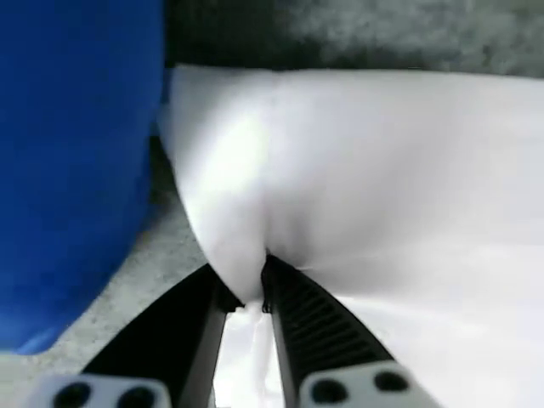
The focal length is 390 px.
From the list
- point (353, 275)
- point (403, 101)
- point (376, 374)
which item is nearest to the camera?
point (376, 374)

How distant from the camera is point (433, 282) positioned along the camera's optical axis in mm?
139

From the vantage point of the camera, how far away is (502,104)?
11.0 cm

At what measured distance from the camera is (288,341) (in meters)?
0.090

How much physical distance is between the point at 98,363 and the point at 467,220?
11.4 cm

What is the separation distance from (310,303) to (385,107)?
2.36 inches

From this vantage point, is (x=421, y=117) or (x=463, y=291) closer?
(x=421, y=117)

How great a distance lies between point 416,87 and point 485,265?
0.066 meters

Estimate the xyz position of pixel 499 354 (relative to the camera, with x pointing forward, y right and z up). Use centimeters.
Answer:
(17.9, 11.0, -7.2)

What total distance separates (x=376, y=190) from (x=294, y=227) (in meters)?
0.029

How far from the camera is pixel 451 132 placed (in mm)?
115

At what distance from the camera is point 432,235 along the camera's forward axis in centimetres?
13.0

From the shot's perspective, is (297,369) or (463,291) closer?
(297,369)

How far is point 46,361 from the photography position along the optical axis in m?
0.182

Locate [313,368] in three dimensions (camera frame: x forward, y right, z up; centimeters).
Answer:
(8.1, 1.1, -3.6)

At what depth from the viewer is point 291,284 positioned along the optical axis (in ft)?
0.369

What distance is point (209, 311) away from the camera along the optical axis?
0.101 meters

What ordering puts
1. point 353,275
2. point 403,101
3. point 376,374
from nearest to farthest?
point 376,374
point 403,101
point 353,275

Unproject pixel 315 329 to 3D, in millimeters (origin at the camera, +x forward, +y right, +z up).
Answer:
(93, 13, -31)

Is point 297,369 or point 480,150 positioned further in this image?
point 480,150

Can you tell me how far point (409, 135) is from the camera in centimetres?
11.6

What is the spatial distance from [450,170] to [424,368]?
115 millimetres

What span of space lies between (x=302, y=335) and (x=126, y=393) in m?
0.040
